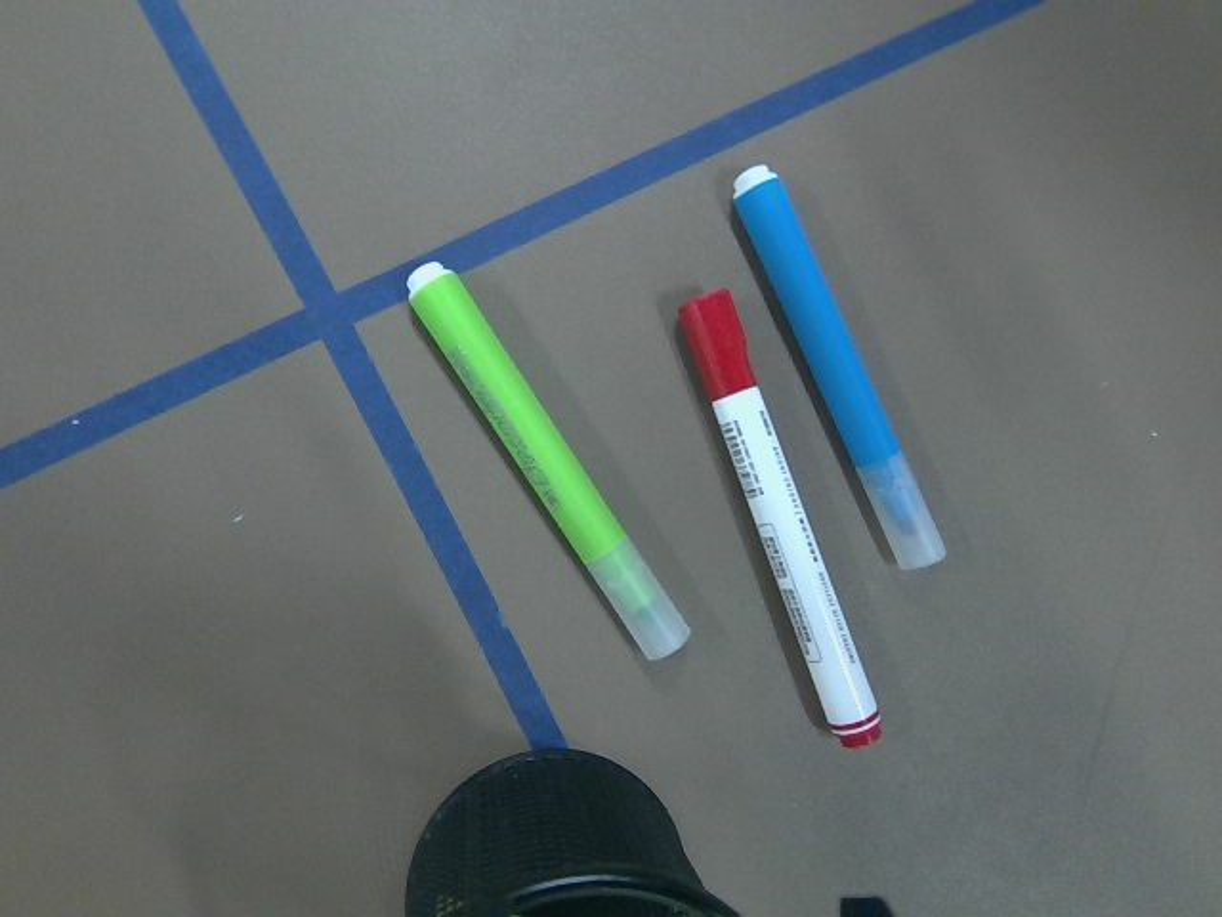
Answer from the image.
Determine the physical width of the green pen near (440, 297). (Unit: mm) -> 16 millimeters
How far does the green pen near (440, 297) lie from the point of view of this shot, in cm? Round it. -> 25 centimeters
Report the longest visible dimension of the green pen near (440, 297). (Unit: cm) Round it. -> 13 centimeters
